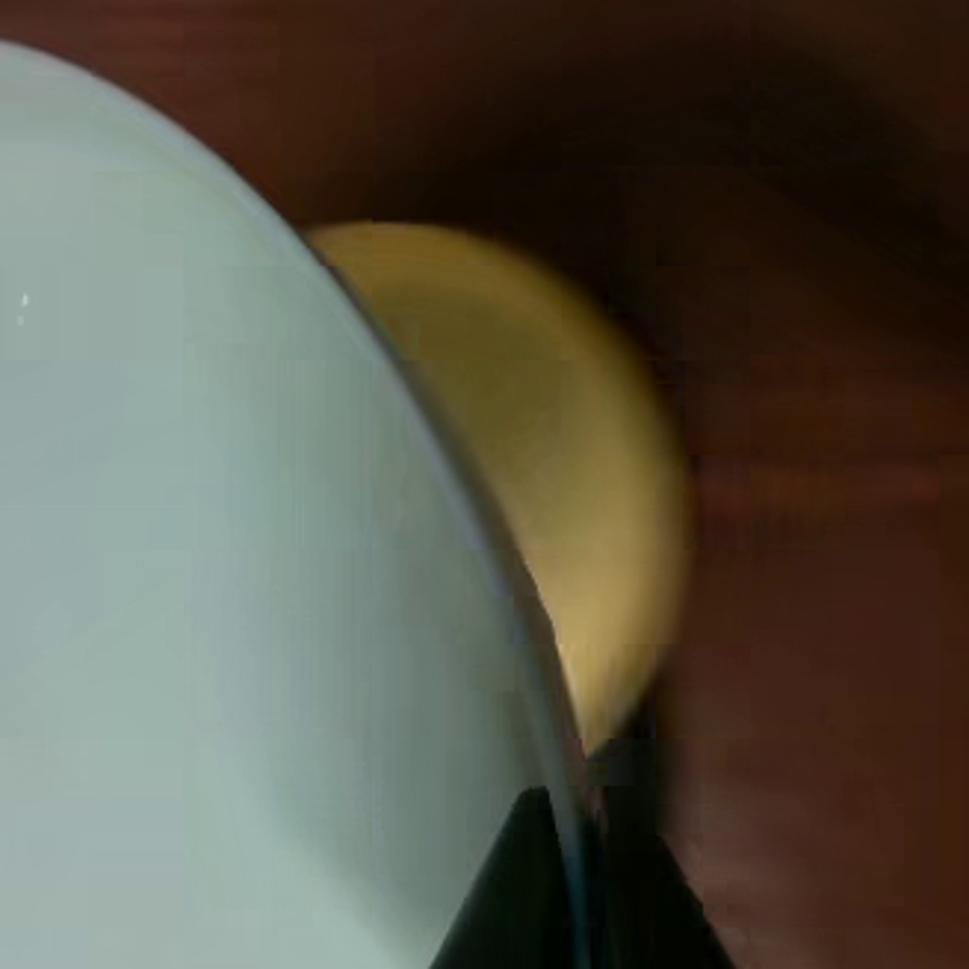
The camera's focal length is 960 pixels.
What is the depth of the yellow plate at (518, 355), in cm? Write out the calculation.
Physical size ≈ 15.1 cm
Edges: (436, 229), (663, 648)
Size in the image = √((663 - 436)² + (648 - 229)²) = 477 px
Distance = focal length · physical size / size in the image = 960 · 15.1 / 477 = 30.4 cm
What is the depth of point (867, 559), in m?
0.312
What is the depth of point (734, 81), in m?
0.335
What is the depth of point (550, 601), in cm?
28.4
